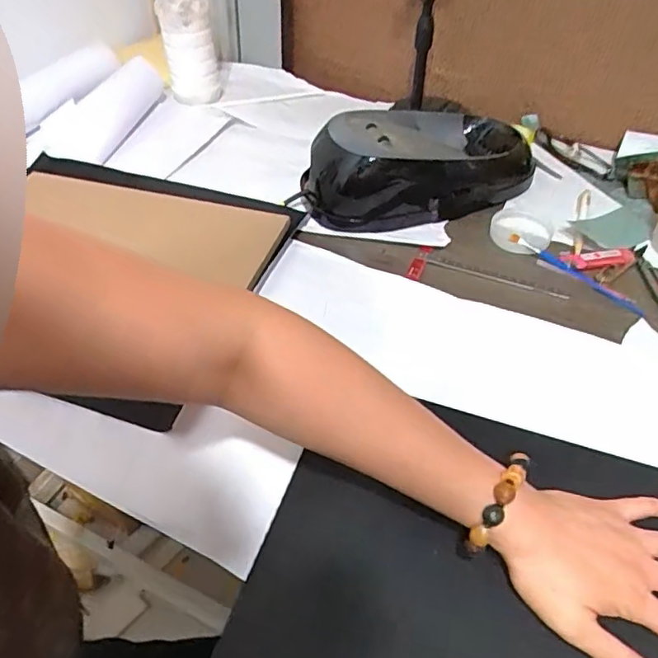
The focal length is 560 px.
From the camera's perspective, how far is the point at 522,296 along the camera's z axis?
1.934 ft

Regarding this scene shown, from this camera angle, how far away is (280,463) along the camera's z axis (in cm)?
46.0

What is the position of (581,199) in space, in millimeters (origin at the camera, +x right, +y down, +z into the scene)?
(319, -164, 711)

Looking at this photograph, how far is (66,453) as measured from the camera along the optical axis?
1.523ft

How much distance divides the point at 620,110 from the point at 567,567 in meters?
0.94

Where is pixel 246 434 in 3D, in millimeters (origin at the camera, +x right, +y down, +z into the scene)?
(-69, 89, 475)

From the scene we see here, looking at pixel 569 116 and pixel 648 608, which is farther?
pixel 569 116

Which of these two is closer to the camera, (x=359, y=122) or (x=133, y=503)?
(x=133, y=503)

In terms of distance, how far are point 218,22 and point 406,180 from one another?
0.65 m

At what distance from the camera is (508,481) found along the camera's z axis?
0.37 meters

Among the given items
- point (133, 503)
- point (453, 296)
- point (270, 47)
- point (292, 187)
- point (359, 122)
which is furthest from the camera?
point (270, 47)

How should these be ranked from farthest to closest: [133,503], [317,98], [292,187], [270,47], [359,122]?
[270,47], [317,98], [292,187], [359,122], [133,503]

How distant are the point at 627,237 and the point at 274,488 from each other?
500mm

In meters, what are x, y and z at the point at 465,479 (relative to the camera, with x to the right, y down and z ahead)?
(0.089, 0.098, 0.369)

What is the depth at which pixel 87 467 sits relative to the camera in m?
0.46

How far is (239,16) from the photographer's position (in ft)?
3.40

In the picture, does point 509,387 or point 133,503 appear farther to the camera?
point 509,387

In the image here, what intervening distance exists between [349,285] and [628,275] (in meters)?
0.30

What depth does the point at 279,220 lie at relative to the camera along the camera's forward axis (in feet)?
2.22

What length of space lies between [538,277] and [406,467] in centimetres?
32.8

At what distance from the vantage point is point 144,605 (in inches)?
40.54

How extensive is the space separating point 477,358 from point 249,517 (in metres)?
0.32

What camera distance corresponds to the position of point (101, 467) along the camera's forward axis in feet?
1.50
